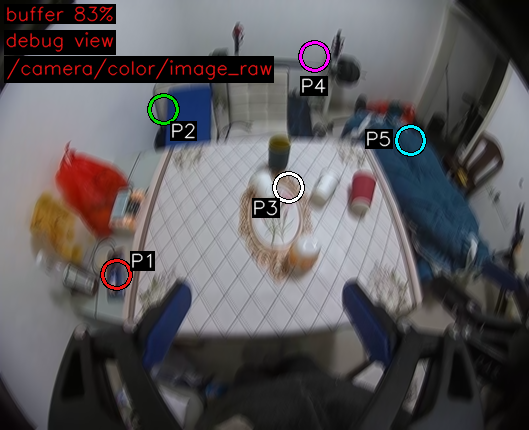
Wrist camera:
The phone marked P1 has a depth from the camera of 47.9 cm.
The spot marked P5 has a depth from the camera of 136.3 cm.
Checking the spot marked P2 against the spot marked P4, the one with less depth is the spot marked P2.
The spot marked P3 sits 66.0 cm from the camera.
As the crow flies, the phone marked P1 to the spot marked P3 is 62.8 cm.
